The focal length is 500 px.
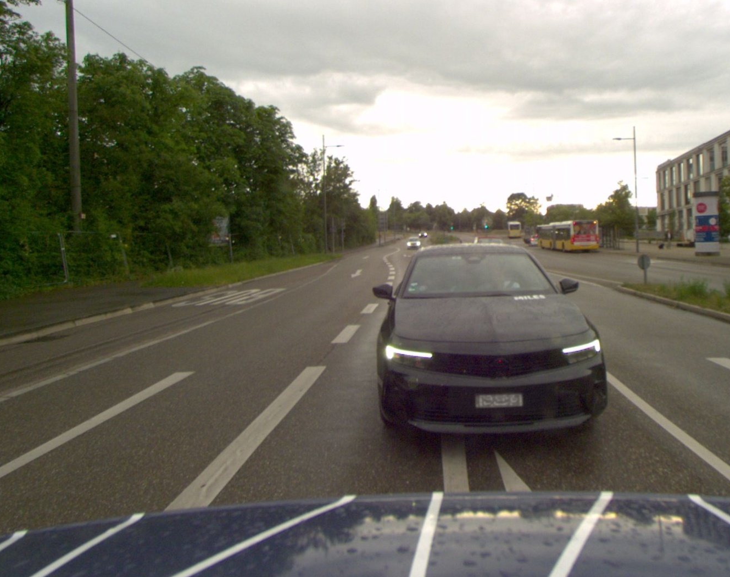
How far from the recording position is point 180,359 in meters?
8.21

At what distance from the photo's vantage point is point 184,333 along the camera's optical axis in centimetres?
1059

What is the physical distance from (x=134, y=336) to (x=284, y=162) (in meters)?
30.6

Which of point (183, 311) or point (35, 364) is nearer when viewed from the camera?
point (35, 364)

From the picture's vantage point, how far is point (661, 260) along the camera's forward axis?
29.7 metres

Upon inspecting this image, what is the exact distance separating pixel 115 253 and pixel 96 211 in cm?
239

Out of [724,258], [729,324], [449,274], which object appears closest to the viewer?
[449,274]

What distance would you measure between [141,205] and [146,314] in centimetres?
1427

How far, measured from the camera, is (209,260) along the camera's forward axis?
28.9m

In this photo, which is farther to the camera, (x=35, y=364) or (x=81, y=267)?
(x=81, y=267)

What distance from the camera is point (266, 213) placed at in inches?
1488

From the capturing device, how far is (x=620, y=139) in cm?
3678

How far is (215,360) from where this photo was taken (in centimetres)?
798

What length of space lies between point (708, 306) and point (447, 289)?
23.9 feet

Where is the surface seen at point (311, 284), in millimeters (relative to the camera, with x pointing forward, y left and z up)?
(20178, 1895, 247)

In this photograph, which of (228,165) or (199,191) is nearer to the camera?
(199,191)

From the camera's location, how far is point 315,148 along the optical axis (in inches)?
2500

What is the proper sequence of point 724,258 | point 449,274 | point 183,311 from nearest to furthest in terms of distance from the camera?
point 449,274, point 183,311, point 724,258

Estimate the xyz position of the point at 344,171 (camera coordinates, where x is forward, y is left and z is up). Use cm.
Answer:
(5847, 187, 1389)

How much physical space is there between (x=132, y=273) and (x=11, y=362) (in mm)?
15510

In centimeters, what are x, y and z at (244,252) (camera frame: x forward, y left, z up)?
(3450, 754, 257)

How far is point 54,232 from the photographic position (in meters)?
18.4

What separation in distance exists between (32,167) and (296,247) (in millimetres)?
28953
